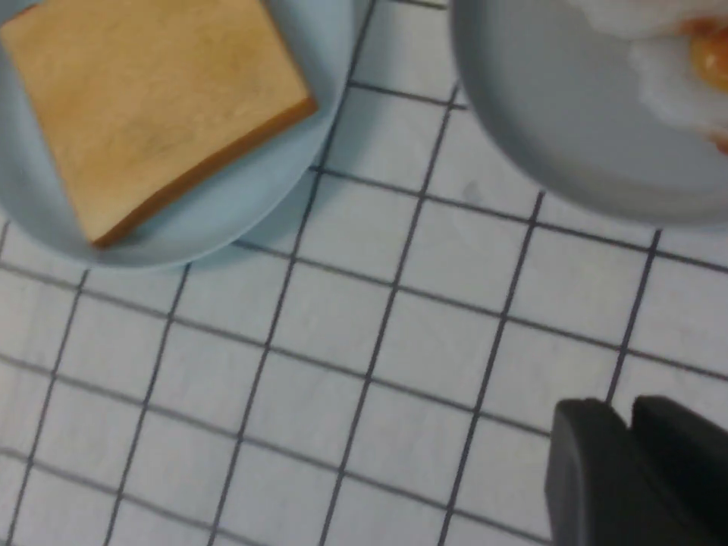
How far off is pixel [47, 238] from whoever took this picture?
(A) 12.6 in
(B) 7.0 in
(A) 12.6 in
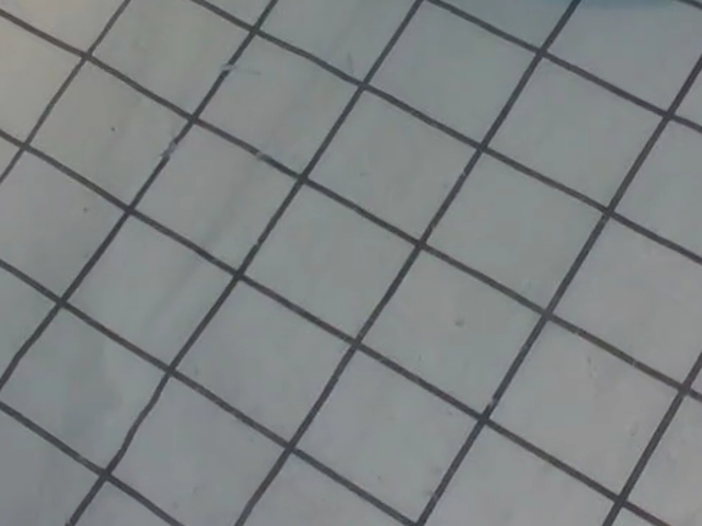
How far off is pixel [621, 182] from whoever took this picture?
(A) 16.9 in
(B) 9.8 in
(A) 16.9 in
